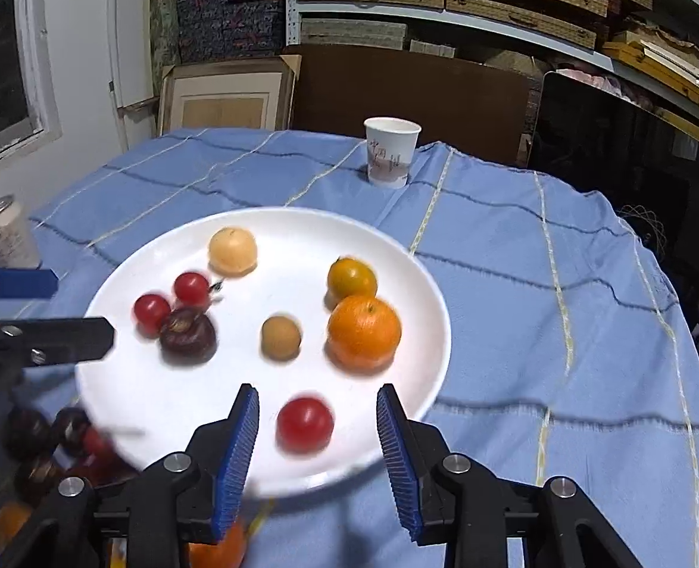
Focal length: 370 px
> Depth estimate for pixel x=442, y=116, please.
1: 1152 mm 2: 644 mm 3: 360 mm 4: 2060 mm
1
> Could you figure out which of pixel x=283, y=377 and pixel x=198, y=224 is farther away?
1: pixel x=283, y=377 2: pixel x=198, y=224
2
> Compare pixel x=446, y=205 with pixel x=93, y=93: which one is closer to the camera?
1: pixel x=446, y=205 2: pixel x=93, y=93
1
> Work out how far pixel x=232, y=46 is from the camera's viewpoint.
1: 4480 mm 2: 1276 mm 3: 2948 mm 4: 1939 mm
2
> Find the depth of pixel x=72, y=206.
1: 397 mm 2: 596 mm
1
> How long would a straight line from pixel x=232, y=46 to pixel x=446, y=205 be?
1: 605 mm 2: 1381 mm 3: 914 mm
2
